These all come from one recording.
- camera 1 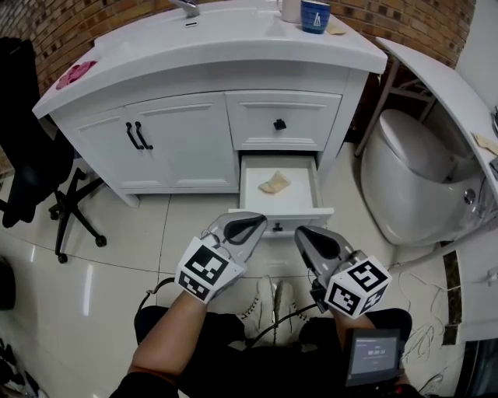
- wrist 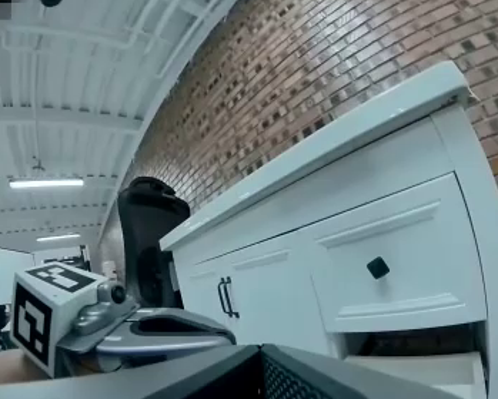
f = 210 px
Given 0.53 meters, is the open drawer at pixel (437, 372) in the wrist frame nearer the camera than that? Yes.
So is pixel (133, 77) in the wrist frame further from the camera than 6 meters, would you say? No.
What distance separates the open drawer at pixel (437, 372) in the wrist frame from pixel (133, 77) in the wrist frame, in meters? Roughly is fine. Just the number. 3.1
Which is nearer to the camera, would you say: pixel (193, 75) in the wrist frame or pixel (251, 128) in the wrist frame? pixel (251, 128) in the wrist frame
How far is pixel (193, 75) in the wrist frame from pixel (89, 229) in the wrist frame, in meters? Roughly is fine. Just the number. 4.5
